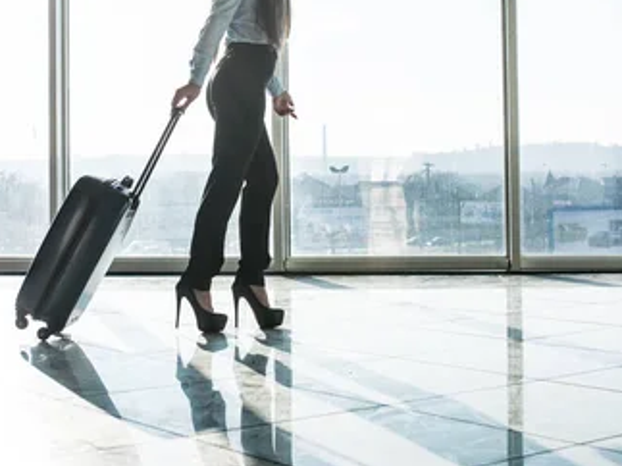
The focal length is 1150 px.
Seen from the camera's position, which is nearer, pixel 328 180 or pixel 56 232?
pixel 56 232

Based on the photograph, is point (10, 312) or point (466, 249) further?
point (466, 249)

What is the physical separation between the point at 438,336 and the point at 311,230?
2.46m

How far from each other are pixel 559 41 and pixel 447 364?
3.33 m

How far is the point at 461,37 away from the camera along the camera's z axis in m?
5.71

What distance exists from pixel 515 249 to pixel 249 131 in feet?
8.59

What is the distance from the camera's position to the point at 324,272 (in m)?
5.61

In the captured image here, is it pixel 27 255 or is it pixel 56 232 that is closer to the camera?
pixel 56 232

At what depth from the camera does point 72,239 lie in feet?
10.3

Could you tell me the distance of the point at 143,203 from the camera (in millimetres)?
5822

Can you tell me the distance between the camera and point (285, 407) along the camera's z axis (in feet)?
7.14

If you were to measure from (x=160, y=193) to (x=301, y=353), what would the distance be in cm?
307

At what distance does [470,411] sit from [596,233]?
3724 mm

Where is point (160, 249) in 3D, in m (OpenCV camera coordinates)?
(-0.75, 0.08, 5.74)

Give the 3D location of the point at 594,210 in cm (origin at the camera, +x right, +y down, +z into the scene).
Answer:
(137, -11, 570)

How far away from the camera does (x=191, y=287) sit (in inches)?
130

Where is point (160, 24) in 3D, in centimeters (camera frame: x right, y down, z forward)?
(-77, -108, 587)

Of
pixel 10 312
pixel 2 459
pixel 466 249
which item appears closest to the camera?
pixel 2 459

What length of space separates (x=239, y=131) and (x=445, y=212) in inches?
101

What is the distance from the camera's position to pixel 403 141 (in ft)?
18.9

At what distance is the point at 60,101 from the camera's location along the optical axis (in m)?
5.76

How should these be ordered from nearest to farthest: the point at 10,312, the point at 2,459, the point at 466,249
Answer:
the point at 2,459, the point at 10,312, the point at 466,249

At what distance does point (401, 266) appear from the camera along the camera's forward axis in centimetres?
566
